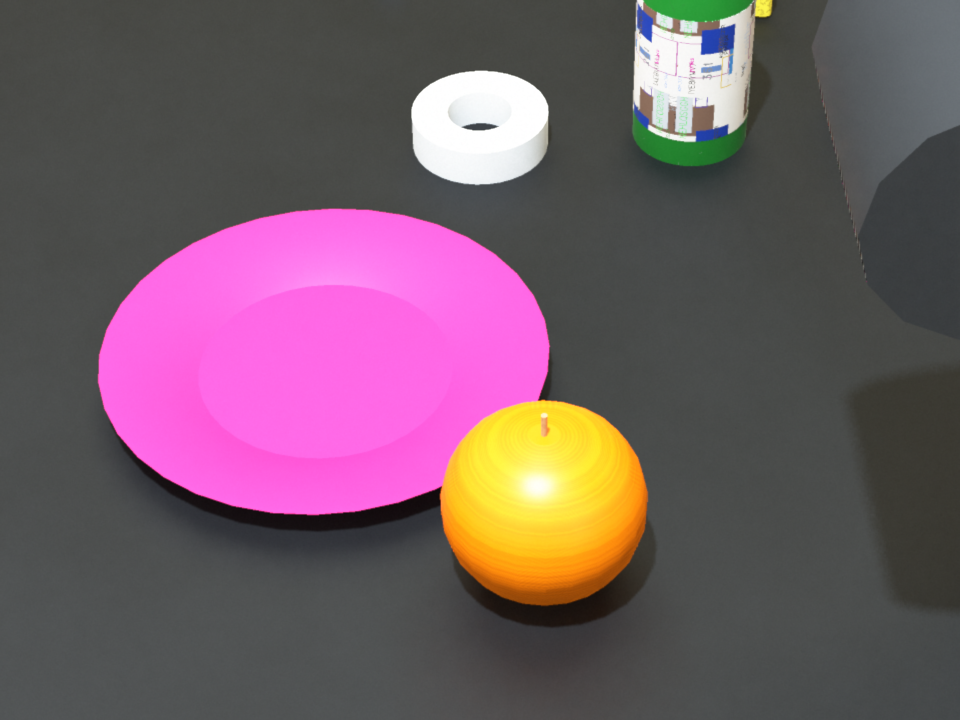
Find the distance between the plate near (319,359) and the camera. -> 101.3 centimetres
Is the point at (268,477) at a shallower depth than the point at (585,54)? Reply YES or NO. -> YES
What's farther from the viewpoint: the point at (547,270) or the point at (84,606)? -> the point at (547,270)
